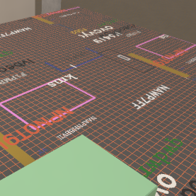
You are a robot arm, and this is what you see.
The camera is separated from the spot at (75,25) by 26.1in.
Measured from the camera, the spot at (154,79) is 19.1in away.
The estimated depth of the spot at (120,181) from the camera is 8.9in.
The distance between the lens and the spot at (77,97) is 16.3in.
